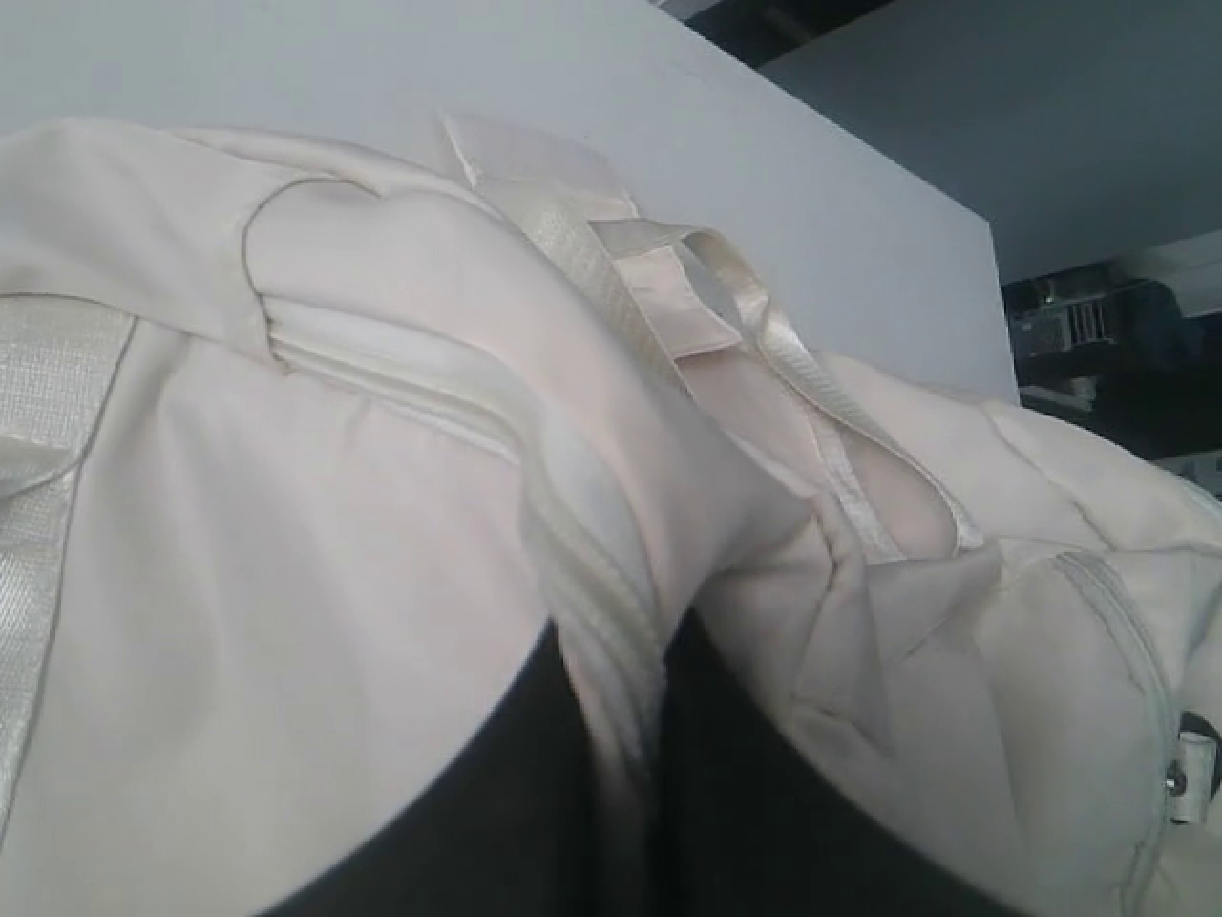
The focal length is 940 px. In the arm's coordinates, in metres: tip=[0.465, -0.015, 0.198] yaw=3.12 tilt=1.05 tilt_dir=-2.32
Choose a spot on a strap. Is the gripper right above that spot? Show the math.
Strap: at (62, 344)
Spot straight below the gripper: (167, 701)
Error right in the image ≈ -0.029 m
Error up in the image ≈ 0.074 m
Image right, in the arm's axes = (cos(yaw), sin(yaw)) = (cos(3.12), sin(3.12)) = (-1.000, 0.022)
Image up, in the arm's axes = (-sin(yaw), cos(yaw)) = (-0.022, -1.000)
Move = error right × image right + error up × image up = -0.029 × (-1.000, 0.022) + 0.074 × (-0.022, -1.000) = (0.027, -0.075) m
New position = tip + move = (0.465, -0.015) + (0.027, -0.075) = (0.492, -0.090) m
Length of the move = √(0.027² + (-0.075)²) = 0.080 m
Lined up (within 0.02 m)? 0.080 ≥ 0.02, so no
